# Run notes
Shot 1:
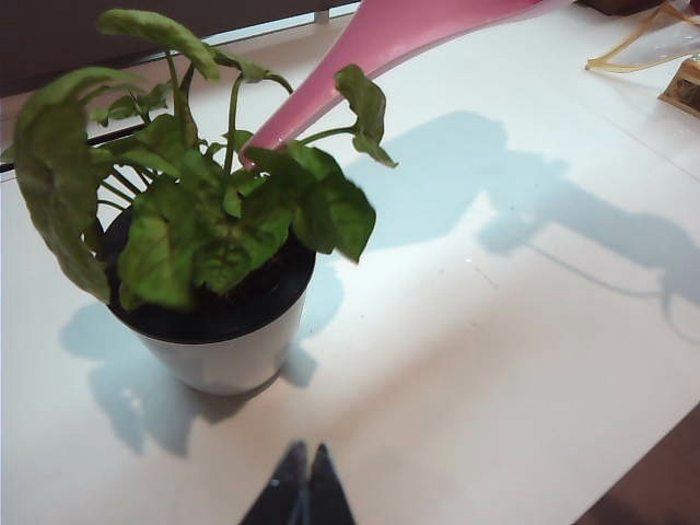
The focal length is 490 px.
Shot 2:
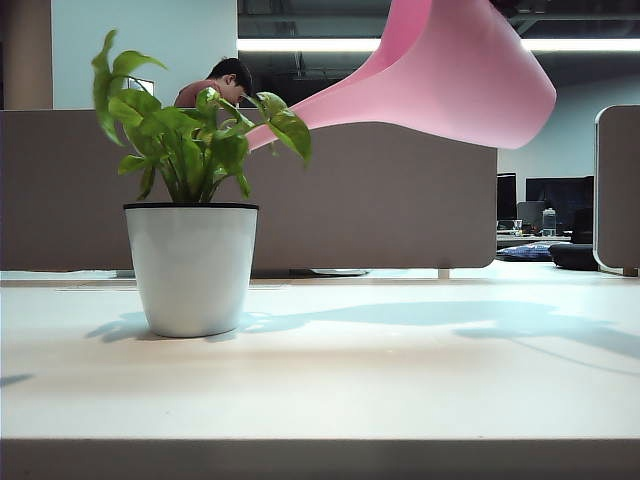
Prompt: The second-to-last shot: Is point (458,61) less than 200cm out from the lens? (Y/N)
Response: Y

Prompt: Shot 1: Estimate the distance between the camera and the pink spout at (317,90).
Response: 29.4cm

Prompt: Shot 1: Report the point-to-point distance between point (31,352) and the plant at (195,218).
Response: 27.6cm

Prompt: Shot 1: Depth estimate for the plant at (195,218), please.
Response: 22.2cm

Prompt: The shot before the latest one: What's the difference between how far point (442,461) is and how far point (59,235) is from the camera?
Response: 20.1cm

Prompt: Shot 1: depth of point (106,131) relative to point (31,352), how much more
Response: 17.7cm

